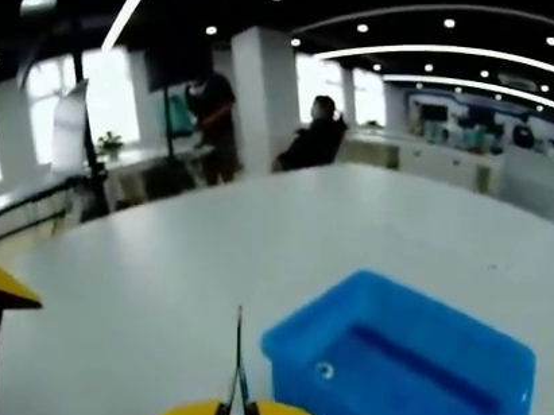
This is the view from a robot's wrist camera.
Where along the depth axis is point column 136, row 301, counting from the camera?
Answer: About 27.7 cm.
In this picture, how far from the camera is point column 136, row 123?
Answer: It's 389.4 cm away.
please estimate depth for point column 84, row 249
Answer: About 41.5 cm from the camera.
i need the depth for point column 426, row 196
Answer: It's about 70.0 cm away.
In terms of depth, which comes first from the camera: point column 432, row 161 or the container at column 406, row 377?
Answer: Going with the container at column 406, row 377.
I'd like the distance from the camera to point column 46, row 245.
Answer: It's roughly 44.6 cm from the lens.
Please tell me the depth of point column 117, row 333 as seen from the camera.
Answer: The camera is 22.2 cm from point column 117, row 333.
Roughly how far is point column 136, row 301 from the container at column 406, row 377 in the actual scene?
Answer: Roughly 28.1 cm in a straight line.
